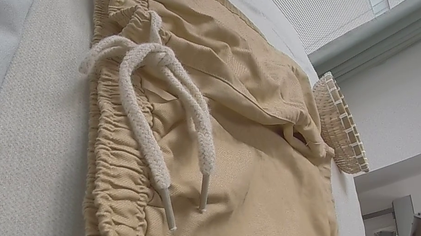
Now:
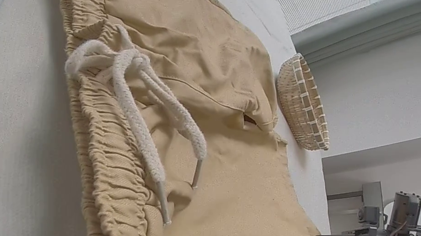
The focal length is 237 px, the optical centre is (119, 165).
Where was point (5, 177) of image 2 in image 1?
out of view
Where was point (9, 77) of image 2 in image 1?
[41, 109]
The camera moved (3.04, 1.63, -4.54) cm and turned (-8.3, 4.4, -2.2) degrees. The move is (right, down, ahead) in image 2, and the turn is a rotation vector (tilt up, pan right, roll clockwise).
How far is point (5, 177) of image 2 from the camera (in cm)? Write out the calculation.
Same point in image 1: out of view, so can't triangulate
Estimated depth ~ 14.0 cm
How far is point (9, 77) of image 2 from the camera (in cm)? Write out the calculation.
Same point in image 1: (41, 109)
Lens distortion: too large to triangulate
Estimated depth ~ 15.1 cm
